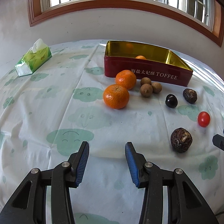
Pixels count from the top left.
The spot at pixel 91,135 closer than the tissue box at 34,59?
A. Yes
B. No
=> A. Yes
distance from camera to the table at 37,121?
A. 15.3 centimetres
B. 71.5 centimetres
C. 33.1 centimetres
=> A. 15.3 centimetres
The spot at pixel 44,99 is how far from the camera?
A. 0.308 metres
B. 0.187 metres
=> B. 0.187 metres
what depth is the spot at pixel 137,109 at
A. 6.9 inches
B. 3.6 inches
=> A. 6.9 inches
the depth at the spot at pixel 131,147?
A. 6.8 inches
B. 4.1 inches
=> B. 4.1 inches
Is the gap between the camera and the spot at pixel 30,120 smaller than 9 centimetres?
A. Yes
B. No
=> B. No
